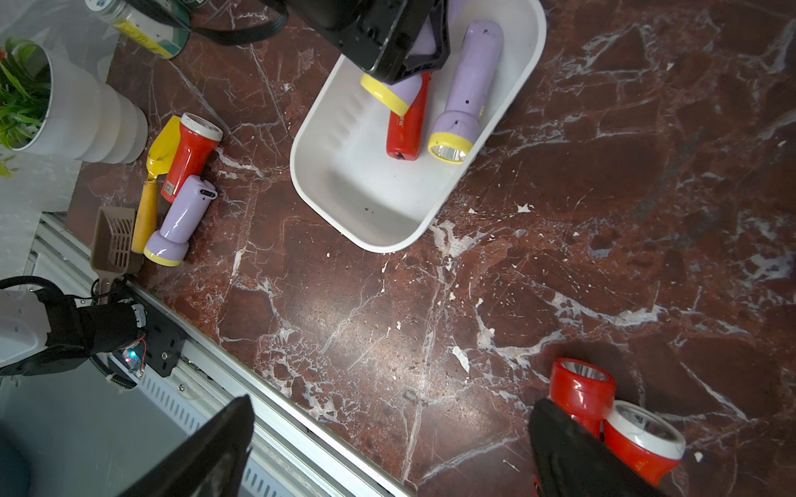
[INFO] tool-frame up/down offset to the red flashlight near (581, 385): 108 mm down
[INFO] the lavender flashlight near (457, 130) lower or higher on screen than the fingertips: higher
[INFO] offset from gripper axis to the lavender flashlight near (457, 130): 62 mm to the right; 65 mm up
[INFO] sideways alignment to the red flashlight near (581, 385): 157 mm to the right
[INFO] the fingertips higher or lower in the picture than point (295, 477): higher
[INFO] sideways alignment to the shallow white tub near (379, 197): 13 mm to the left
